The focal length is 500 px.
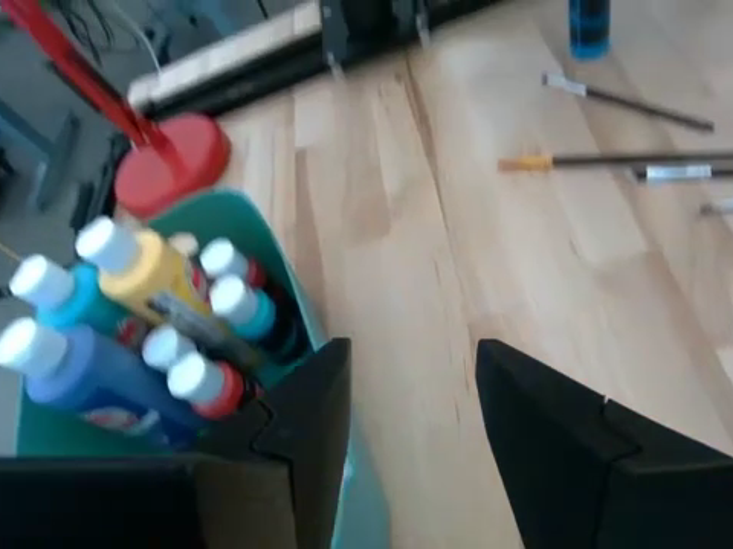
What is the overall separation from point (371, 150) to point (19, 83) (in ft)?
12.200

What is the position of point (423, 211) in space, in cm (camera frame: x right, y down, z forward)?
(5.0, -5.5, 43.0)

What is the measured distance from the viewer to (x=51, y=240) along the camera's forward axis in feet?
7.319

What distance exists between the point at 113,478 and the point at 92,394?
30.2 centimetres

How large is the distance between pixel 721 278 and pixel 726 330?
0.121 ft

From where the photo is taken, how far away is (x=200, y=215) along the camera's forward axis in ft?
1.173

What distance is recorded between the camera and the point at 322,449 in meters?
0.077

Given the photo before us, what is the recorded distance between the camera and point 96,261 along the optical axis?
0.971ft

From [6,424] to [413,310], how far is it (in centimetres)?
191.7

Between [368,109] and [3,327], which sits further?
[3,327]

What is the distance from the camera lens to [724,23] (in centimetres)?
41.6

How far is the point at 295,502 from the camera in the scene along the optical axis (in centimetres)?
6.2

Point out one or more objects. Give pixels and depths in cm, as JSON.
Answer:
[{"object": "dark brush handle", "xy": [209, 331], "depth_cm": 34.6}]

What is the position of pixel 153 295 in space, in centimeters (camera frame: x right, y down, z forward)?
(-13.5, 1.3, 31.4)

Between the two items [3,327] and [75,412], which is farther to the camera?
[3,327]

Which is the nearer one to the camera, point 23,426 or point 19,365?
point 19,365

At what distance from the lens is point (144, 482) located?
0.035m

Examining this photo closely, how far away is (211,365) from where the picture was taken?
12.20 inches
